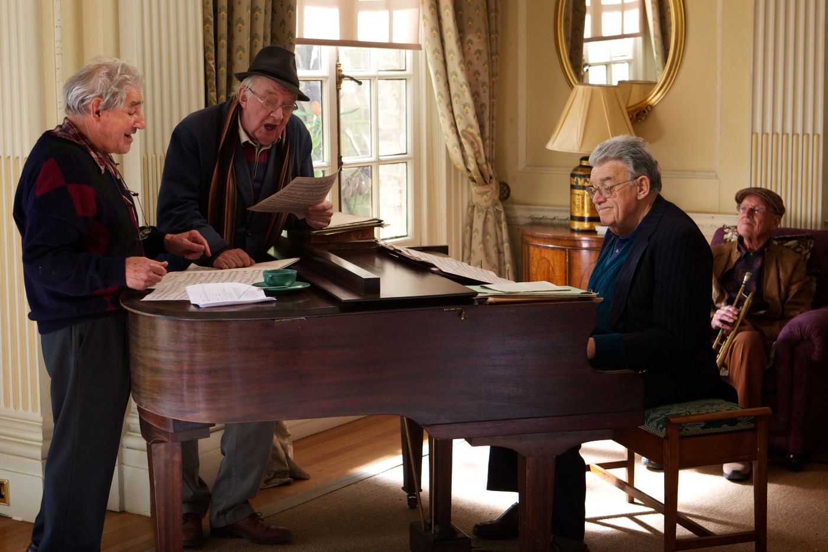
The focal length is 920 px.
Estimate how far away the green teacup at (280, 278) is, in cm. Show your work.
Edges: (263, 278), (296, 277)
Real size ≈ 8.4 cm
Size in the image = sqrt((296 - 263)^2 + (278 - 277)^2) = 33 px
Distance = focal length * real size / size in the image = 920 * 8.4 / 33 = 234.2 cm
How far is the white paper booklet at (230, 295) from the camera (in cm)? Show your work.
Edges: (187, 296), (263, 290)
Real size ≈ 18.1 cm
Size in the image = sqrt((263 - 187)^2 + (296 - 290)^2) = 76 px
Distance = focal length * real size / size in the image = 920 * 18.1 / 76 = 219.1 cm
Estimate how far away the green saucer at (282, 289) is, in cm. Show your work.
Edges: (253, 285), (309, 284)
Real size ≈ 13.7 cm
Size in the image = sqrt((309 - 253)^2 + (285 - 284)^2) = 56 px
Distance = focal length * real size / size in the image = 920 * 13.7 / 56 = 225.1 cm
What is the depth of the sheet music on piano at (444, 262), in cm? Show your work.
Edges: (378, 243), (503, 283)
Real size ≈ 36.0 cm
Size in the image = sqrt((503 - 378)^2 + (283 - 243)^2) = 131 px
Distance = focal length * real size / size in the image = 920 * 36.0 / 131 = 252.8 cm
